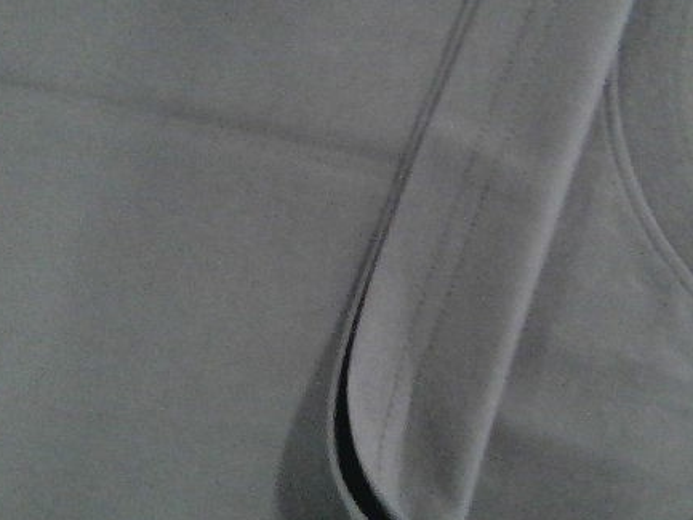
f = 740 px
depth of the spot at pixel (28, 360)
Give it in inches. about 7in
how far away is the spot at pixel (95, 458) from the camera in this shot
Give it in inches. about 7in
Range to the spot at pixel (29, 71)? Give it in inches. about 8in
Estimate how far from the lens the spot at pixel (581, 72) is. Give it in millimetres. about 198mm
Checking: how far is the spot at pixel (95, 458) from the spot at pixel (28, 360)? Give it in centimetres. about 3cm
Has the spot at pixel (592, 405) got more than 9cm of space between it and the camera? yes
